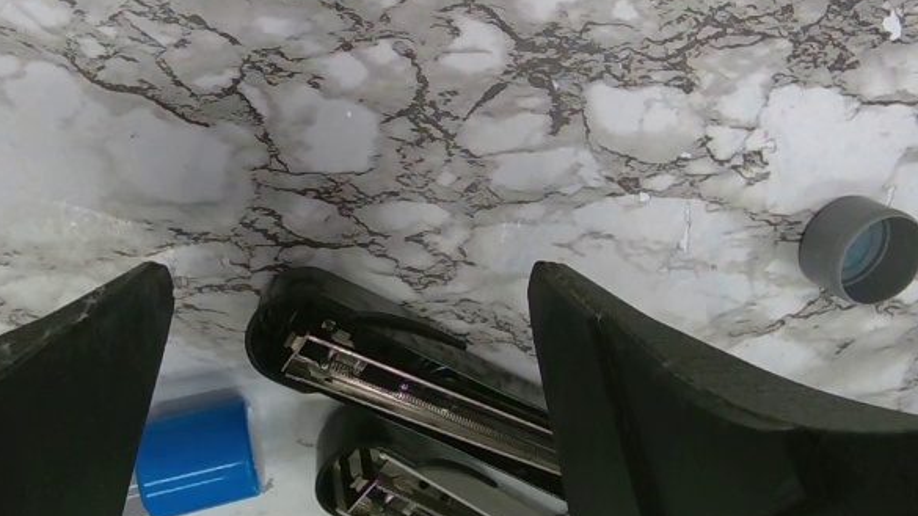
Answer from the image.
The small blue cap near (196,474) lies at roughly 18.5 centimetres from the camera.
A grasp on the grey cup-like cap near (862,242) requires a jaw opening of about 3.7 centimetres.
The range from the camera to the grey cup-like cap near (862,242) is 22.5 centimetres.
